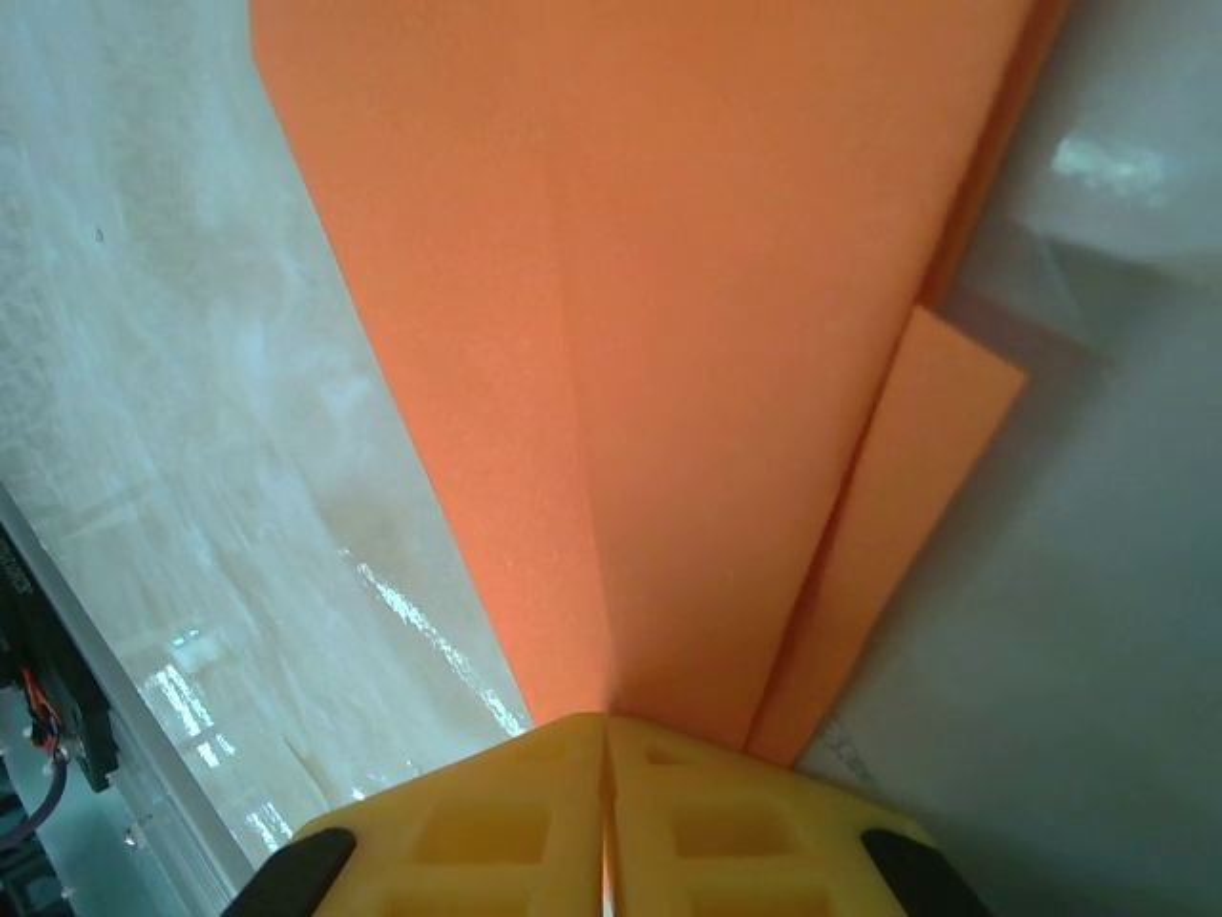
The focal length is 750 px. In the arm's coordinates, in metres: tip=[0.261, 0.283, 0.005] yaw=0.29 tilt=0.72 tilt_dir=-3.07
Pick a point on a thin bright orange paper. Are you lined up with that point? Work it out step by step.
Thin bright orange paper: pixel (634, 230)
Going straight down, the gripper lands at: (616, 750)
Offset right in the image ≈ 0.007 m
Offset up in the image ≈ 0.062 m
Image right, in the arm's axes = (cos(yaw), sin(yaw)) = (cos(0.29), sin(0.29)) = (0.958, 0.286)
Image up, in the arm's axes = (-sin(yaw), cos(yaw)) = (-0.286, 0.958)
Move = offset right × image right + offset up × image up = 0.007 × (0.958, 0.286) + 0.062 × (-0.286, 0.958) = (-0.011, 0.061) m
Target = tip + move = (0.261, 0.283) + (-0.011, 0.061) = (0.250, 0.344) m
Length of the move = √((-0.011)² + 0.061²) = 0.062 m
Lined up (within 0.02 m)? 0.062 ≥ 0.02, so no
